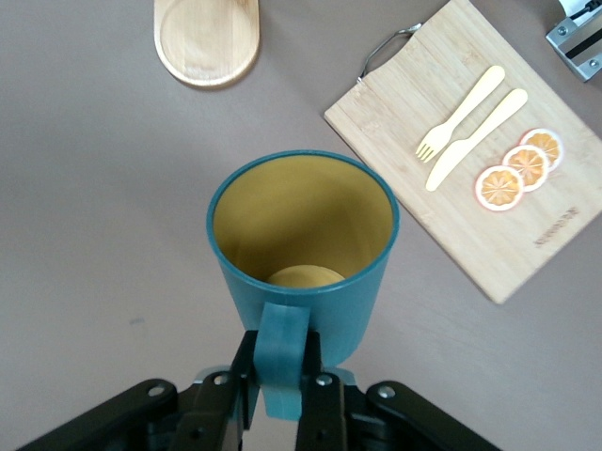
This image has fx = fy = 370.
Along whichever side is longest, how long is the cup at (304, 221) (centimeters)?
Around 11.0 cm

Tell me the distance from the viewpoint to the cup at (304, 221). Give it in centimeters.
Around 20.9 cm

Could you tell me whether the cup at (304, 221) would fit into a gap 11 cm wide? Yes or no?
Yes

